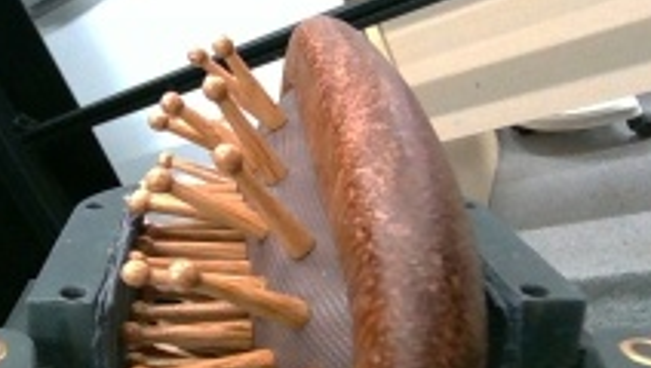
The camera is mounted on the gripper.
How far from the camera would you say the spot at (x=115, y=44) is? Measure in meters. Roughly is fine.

1.49 m

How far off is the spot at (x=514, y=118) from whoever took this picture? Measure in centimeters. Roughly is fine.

137 cm

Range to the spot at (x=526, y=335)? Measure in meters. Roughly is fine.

0.08 m

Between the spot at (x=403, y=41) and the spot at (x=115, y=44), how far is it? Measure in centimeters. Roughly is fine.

65 cm

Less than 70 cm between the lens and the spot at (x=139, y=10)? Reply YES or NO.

NO

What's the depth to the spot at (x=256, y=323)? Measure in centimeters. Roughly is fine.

9 cm

